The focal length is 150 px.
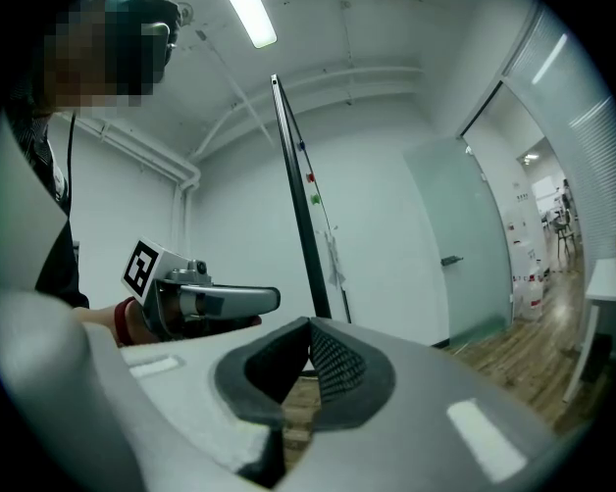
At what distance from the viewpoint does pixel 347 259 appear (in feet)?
4.889

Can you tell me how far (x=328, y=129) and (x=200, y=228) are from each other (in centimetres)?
238.2

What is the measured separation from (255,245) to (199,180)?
1785 millimetres

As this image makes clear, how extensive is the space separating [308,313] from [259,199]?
4.931ft

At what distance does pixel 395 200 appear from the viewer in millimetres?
1430

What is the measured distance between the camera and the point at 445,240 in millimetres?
1236

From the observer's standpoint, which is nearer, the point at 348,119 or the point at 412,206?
the point at 412,206

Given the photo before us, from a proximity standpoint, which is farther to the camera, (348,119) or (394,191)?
(348,119)

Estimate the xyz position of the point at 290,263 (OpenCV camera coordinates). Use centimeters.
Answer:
(-19.1, 19.2, 163.3)

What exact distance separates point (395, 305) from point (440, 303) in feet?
1.744

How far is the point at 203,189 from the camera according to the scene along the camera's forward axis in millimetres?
2112

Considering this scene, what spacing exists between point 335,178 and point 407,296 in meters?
1.509

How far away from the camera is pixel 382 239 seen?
143.1 cm

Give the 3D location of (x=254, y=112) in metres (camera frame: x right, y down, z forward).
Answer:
(-0.587, -1.456, 1.228)

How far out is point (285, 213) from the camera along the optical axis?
1.706 m

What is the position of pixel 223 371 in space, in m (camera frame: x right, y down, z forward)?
(-0.050, 0.074, 0.064)

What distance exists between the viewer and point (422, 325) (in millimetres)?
1234

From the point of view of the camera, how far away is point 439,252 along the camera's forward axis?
1.251m

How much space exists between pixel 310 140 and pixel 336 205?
3.371 ft

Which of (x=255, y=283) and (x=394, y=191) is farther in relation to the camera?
(x=255, y=283)

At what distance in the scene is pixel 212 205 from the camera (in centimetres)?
200.9
